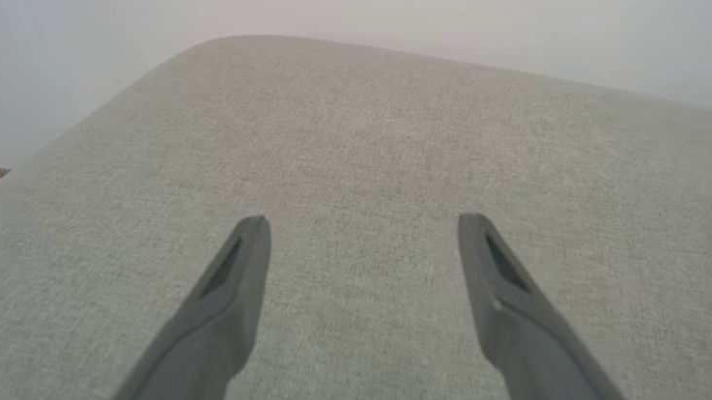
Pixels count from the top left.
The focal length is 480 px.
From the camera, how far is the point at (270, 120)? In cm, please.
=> 33.8 centimeters
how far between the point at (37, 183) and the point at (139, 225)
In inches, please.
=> 3.5 inches
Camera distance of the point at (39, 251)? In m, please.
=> 0.247 meters
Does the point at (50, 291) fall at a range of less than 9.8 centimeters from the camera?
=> No
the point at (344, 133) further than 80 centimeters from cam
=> No
